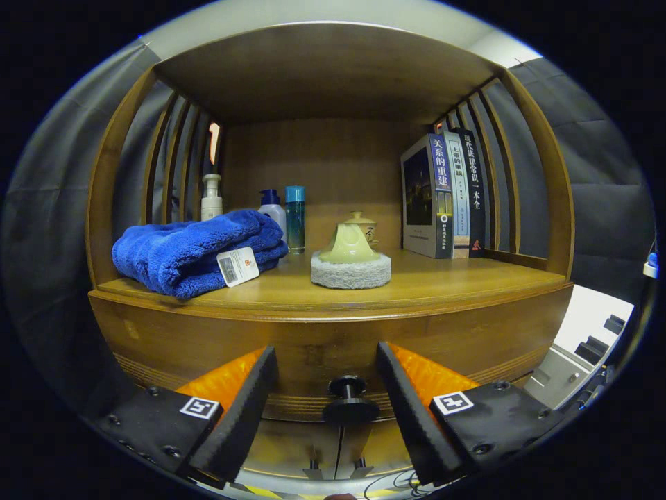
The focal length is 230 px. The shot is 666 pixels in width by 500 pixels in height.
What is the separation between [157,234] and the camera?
174mm

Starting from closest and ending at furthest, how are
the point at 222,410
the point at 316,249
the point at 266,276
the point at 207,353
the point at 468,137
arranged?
the point at 222,410 → the point at 207,353 → the point at 266,276 → the point at 468,137 → the point at 316,249

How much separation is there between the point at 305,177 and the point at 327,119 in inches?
7.57

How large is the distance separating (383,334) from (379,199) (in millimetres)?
423

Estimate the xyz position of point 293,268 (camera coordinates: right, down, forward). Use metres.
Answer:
(-0.050, 0.027, 0.288)

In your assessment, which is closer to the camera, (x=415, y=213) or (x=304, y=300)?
(x=304, y=300)

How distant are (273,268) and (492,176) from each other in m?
0.39

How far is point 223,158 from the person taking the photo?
476 millimetres

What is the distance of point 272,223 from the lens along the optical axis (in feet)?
0.88

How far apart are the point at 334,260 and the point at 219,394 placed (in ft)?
0.49

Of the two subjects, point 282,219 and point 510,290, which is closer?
point 510,290

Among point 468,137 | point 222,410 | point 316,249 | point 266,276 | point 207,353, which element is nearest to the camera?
point 222,410

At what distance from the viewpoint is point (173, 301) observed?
0.15 metres

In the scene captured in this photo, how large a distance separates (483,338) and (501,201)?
27.0 cm

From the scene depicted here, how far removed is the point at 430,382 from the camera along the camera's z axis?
0.281 feet

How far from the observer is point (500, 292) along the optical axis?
0.16 meters

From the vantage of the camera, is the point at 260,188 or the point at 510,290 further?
the point at 260,188

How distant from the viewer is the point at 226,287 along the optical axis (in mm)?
189

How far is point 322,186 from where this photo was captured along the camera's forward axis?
499 millimetres

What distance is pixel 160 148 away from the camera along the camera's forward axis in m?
0.24

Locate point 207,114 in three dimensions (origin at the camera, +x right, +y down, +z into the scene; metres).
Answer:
(-0.274, -0.349, 0.356)

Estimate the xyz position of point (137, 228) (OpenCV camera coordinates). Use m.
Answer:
(-0.229, -0.032, 0.192)

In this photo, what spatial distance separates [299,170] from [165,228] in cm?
34.4
